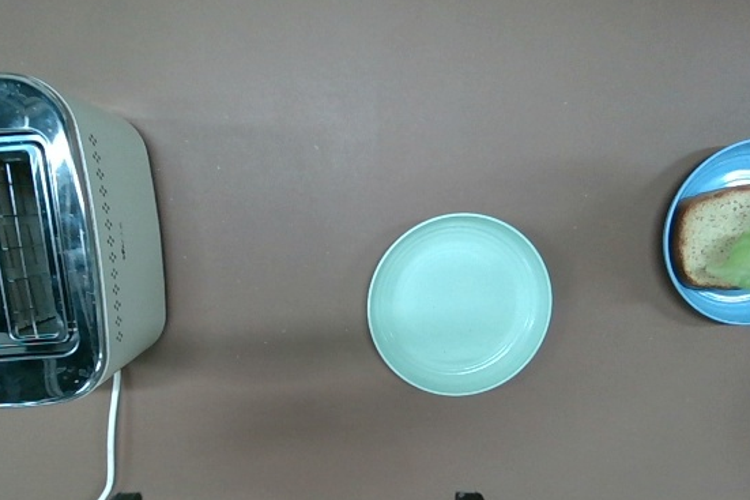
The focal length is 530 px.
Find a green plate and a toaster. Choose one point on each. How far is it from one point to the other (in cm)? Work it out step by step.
Green plate: at (460, 299), depth ≈ 58.0 cm
Toaster: at (52, 172), depth ≈ 38.1 cm
Difference in the image plane ≈ 35.5 cm
Depth difference = 58.0 - 38.1 = 19.9 cm
Straight-line distance = √(difference in the image plane² + depth difference²) = √(35.5² + 19.9²) = 40.7 cm
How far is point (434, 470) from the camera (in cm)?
61.8
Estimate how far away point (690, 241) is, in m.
0.55
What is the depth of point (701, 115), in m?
0.56
